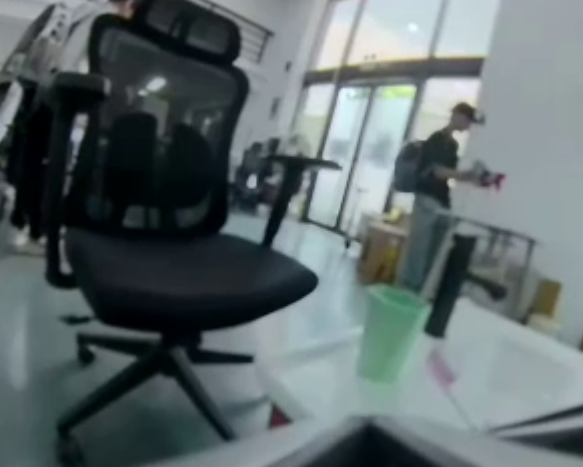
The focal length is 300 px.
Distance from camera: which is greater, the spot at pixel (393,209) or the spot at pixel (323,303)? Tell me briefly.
The spot at pixel (393,209).
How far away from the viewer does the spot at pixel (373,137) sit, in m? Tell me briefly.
The spot at pixel (373,137) sits about 4.03 meters away.
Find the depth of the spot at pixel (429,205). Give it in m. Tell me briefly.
It's about 1.92 meters away.
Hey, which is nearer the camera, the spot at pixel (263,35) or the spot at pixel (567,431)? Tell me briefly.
The spot at pixel (567,431) is closest.
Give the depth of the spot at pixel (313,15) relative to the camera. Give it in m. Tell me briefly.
Looks like 4.86 meters.
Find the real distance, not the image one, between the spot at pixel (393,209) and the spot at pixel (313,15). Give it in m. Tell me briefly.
It's about 3.94 meters.
